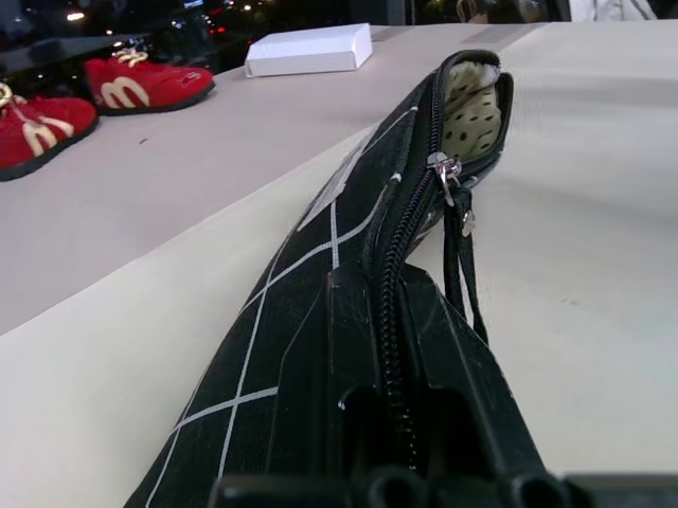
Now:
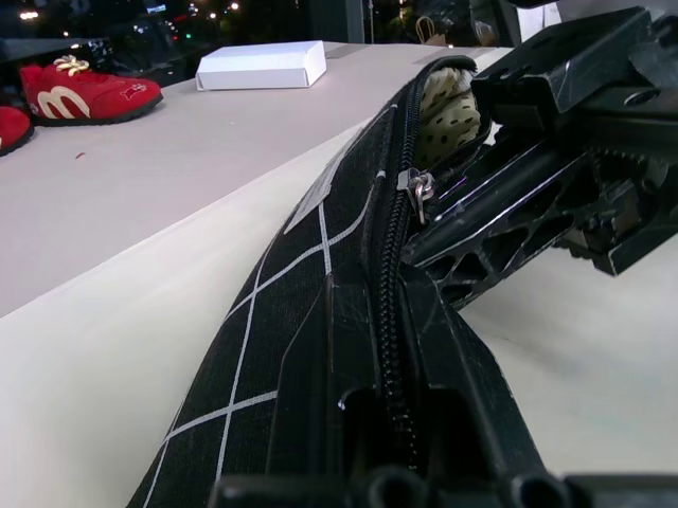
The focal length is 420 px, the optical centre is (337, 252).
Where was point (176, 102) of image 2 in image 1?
[227, 89]
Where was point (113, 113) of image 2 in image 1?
[170, 101]
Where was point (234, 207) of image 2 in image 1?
[294, 185]
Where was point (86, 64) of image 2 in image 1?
[145, 54]
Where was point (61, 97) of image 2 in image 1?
[123, 88]
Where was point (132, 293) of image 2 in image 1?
[207, 264]
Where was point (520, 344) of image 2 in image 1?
[590, 308]
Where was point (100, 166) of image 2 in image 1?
[162, 151]
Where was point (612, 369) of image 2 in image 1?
out of view
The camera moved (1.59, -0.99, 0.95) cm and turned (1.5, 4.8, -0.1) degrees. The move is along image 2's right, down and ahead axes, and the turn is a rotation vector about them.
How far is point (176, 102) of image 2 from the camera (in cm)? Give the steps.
Match in image 1: (227, 89)
Lens distortion: small
With the camera's turn undone = (227, 89) rotated by (-1.5, -4.8, 0.1) degrees = (190, 97)
Parallax in x = 190 - 176 = 14 px
Pixels from centre = 190 - 337 = -147 px
Depth = (focal length · move right - pixels from centre · move ahead) / parallax = (420 · 1.59 - (-147) · 0.95) / 14 = (667.8 - (-139.65)) / 14 = 807.45 / 14 = 57.7 cm
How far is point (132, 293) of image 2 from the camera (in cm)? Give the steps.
Match in image 1: (207, 264)
Lens distortion: small
With the camera's turn undone = (207, 264) rotated by (-1.5, -4.8, 0.1) degrees = (167, 275)
Parallax in x = 167 - 132 = 35 px
Pixels from centre = 167 - 337 = -170 px
Depth = (focal length · move right - pixels from centre · move ahead) / parallax = (420 · 1.59 - (-170) · 0.95) / 35 = (667.8 - (-161.5)) / 35 = 829.3 / 35 = 23.7 cm
